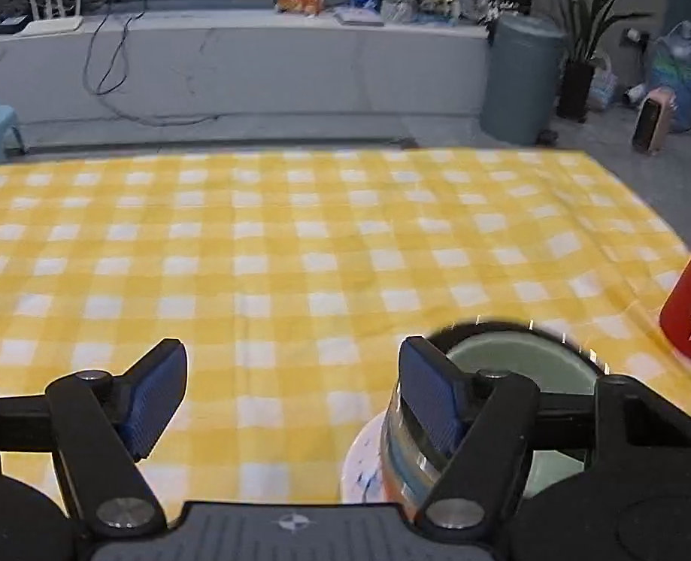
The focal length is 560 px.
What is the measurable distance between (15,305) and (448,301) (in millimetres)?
380

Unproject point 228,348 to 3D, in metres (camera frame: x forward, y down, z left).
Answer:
(0.422, 0.053, 0.089)

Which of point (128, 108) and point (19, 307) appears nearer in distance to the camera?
point (19, 307)

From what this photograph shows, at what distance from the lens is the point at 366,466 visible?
34.5cm

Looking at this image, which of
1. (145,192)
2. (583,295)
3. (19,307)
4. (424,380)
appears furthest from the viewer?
(145,192)

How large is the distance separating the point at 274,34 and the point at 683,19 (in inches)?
75.37

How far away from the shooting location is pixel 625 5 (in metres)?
1.992

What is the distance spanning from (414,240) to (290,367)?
21.3 centimetres

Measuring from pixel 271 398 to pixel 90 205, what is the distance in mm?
324

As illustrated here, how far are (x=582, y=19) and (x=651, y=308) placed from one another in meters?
1.828

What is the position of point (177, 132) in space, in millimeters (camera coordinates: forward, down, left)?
(1681, -466, 533)

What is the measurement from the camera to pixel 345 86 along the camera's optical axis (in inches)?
71.41

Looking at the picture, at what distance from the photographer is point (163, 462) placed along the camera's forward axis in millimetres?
336

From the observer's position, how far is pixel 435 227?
583 mm

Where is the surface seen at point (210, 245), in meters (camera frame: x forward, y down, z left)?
(0.524, -0.033, 0.128)

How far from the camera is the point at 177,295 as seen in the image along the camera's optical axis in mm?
463

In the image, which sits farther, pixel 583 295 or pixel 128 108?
pixel 128 108

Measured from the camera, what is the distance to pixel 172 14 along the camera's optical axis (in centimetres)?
169.7

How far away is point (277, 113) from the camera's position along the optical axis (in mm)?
1823

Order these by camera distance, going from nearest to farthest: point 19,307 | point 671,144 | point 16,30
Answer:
point 19,307, point 16,30, point 671,144

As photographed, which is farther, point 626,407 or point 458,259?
point 458,259

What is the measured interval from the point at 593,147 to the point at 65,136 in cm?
182.4

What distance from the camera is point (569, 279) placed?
53.1cm
